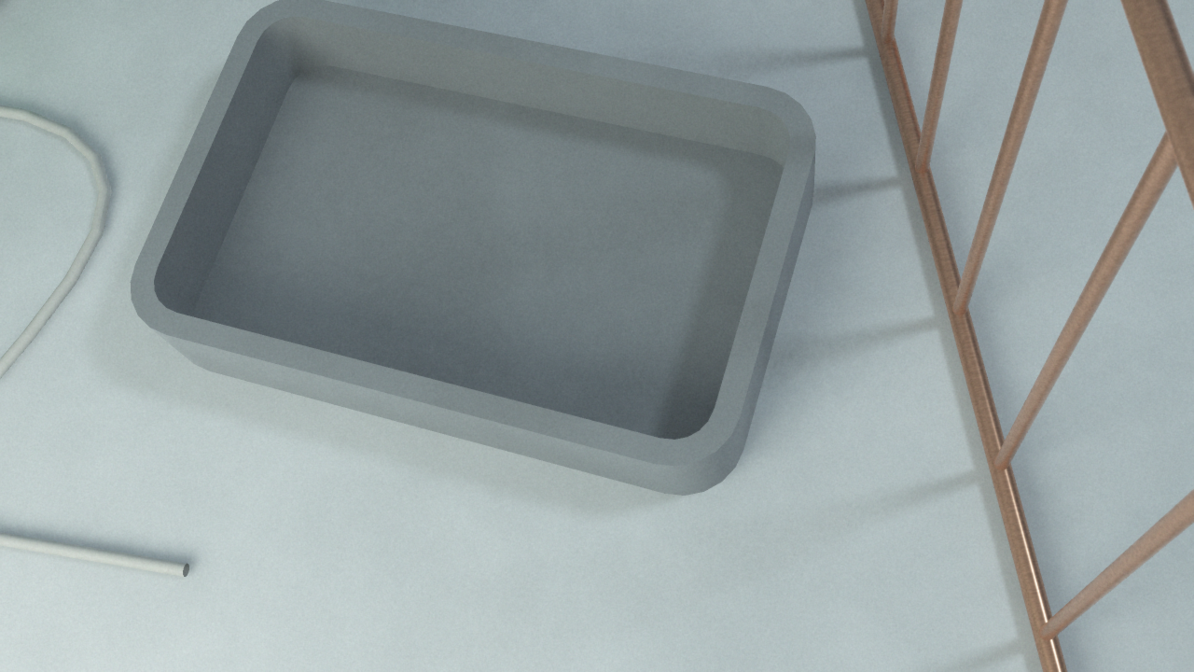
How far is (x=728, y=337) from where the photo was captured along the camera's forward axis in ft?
1.278

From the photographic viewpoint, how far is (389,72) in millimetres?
433

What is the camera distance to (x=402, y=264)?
0.412 meters

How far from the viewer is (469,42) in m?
0.404

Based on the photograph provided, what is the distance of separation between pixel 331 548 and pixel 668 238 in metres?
0.133

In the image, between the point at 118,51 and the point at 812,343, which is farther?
the point at 118,51

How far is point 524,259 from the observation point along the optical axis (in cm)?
40.7

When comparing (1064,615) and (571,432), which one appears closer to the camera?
(1064,615)

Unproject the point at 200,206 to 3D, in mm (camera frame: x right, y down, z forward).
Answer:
(-119, -39, 405)

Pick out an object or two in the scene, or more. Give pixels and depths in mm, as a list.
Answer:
- tray [487, 239]: 411 mm

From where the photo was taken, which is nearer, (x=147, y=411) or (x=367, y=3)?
(x=147, y=411)

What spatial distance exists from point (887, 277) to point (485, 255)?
0.120 metres

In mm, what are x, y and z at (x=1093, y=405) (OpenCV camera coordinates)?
(137, 19, 372)

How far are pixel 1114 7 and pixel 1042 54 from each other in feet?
0.597

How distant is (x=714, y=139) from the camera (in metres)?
0.409

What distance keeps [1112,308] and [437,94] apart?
214 millimetres

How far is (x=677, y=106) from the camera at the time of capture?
397mm

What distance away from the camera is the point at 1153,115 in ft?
1.313
